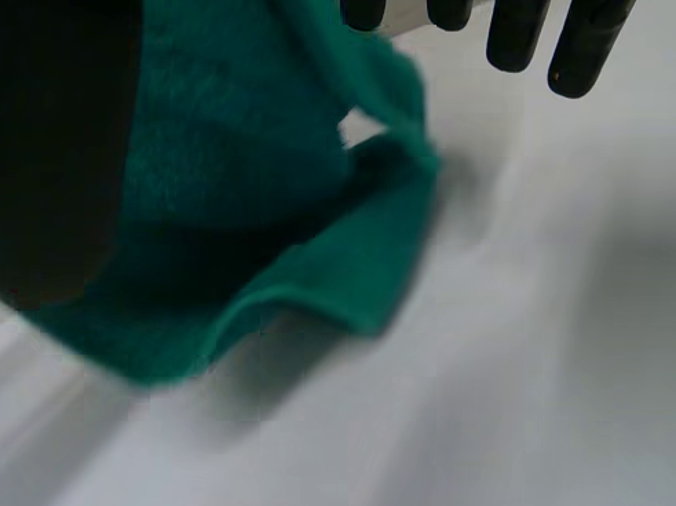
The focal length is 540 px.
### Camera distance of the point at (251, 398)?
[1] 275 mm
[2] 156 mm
1

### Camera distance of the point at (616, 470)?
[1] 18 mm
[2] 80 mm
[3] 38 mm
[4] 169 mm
4

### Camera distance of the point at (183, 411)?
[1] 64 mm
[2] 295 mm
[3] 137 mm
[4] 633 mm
2

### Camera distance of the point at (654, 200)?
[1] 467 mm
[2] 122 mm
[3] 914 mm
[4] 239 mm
4

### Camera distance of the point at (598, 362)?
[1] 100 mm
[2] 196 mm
2

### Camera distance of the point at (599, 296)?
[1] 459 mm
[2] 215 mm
2

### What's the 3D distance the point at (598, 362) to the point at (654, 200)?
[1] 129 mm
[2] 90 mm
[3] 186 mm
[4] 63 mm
2

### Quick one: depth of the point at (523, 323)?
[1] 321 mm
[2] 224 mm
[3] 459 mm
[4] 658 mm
2

